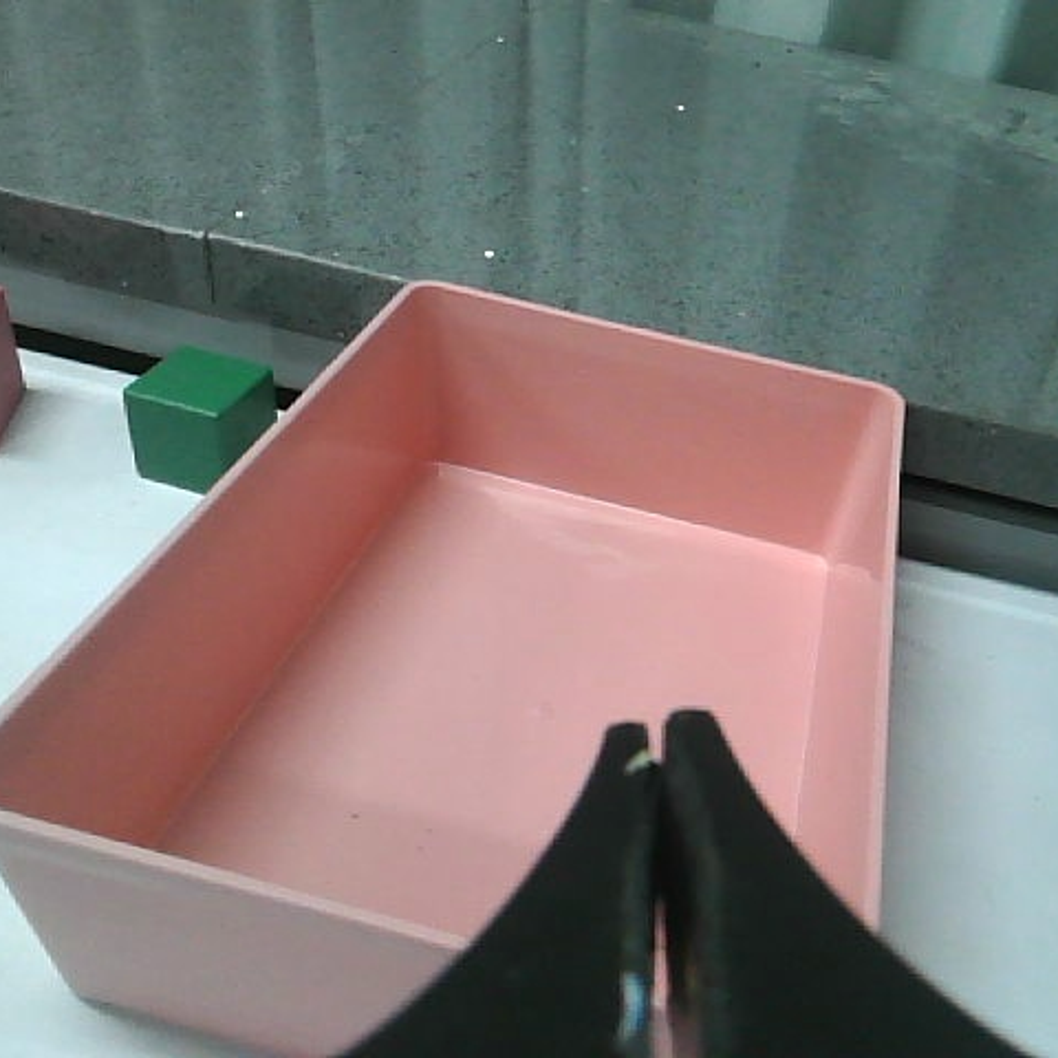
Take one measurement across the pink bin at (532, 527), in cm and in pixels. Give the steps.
True size ≈ 24.8 cm
Opposite edges: (57, 654), (887, 695)
Size in the image = √((887 − 57)² + (695 − 654)²) = 831 px
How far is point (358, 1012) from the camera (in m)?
0.290
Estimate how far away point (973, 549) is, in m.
0.558
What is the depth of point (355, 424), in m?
0.465
